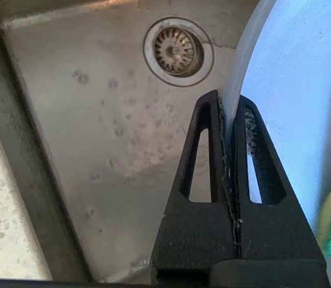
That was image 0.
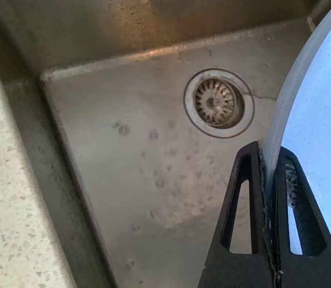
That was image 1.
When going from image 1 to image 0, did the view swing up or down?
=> down
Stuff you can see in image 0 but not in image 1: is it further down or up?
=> down
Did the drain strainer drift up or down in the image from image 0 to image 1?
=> down
